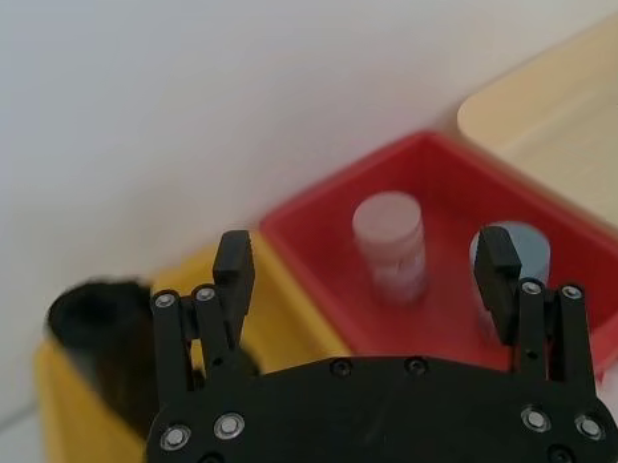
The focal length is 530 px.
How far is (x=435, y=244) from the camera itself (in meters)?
0.464

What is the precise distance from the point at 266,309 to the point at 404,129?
0.204 meters

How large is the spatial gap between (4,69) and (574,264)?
383 millimetres

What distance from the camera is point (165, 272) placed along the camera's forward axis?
41.1cm

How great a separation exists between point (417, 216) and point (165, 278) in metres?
0.197

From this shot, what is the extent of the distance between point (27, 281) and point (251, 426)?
0.302 m

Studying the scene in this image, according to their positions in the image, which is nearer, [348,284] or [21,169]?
[21,169]

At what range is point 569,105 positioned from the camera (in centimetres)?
54.9

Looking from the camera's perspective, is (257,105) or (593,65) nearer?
(257,105)

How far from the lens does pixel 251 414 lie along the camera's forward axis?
0.115 meters

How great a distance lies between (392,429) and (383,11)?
371 millimetres

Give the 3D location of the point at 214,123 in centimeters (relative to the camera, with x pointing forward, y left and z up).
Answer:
(37.9, 6.7, 7.8)

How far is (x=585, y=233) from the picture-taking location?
0.342 metres

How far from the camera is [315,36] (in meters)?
0.388

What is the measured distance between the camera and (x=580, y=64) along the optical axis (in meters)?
0.532

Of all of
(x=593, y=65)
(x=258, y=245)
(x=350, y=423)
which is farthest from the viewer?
(x=593, y=65)

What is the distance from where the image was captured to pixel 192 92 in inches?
14.17

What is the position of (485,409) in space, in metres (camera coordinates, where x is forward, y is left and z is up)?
(0.112, -0.038, -0.038)

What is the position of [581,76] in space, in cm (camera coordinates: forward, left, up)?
(54.0, -29.8, 16.9)

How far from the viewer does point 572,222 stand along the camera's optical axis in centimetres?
35.1

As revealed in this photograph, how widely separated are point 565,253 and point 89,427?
36.5 cm

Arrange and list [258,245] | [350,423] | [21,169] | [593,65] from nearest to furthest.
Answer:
[350,423]
[21,169]
[258,245]
[593,65]

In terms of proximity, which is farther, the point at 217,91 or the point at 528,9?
the point at 528,9
